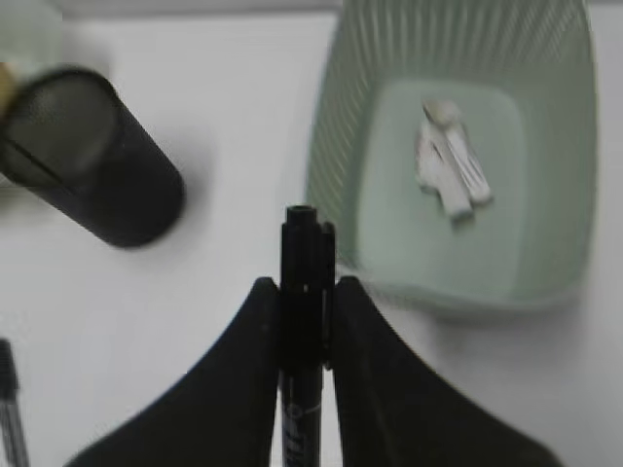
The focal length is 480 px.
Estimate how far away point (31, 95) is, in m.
0.30
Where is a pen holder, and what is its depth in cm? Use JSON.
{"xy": [89, 157], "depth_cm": 28.7}
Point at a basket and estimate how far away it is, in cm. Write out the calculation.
Location: (545, 282)
Opposite edges: (310, 158), (596, 158)
Size in the image = 596 - 310 = 286 px
Actual size ~ 16.3 cm
Distance from the camera = focal length * actual size / size in the image = 480 * 16.3 / 286 = 27.4 cm
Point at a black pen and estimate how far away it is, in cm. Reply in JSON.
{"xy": [303, 322], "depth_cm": 11.3}
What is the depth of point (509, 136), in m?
0.34
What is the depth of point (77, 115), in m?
0.29
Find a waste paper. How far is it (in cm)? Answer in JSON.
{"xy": [450, 168], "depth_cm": 31.2}
